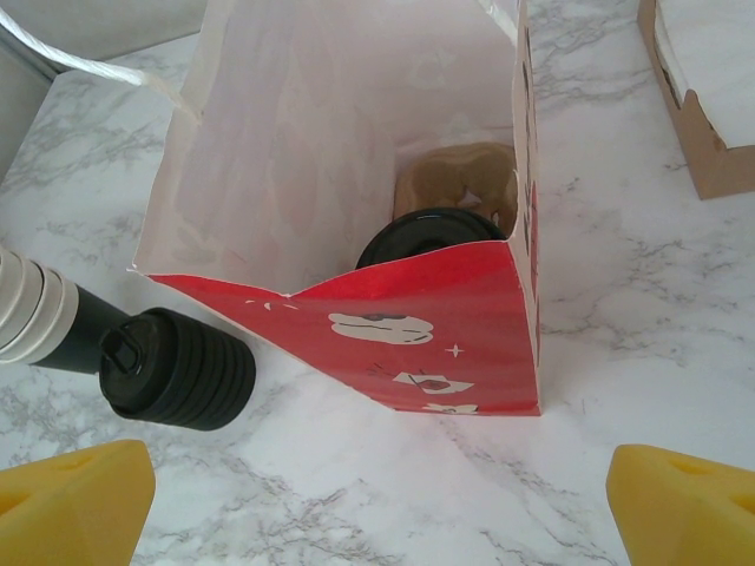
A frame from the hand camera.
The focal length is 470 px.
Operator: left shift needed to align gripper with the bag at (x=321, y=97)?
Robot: Yes
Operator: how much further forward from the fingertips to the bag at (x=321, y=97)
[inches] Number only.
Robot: 8.6
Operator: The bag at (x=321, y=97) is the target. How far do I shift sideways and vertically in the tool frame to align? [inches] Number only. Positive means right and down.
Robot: -1.4, -2.4
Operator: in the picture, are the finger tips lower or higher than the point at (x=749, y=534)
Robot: Higher
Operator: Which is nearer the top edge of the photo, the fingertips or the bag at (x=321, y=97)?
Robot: The bag at (x=321, y=97)
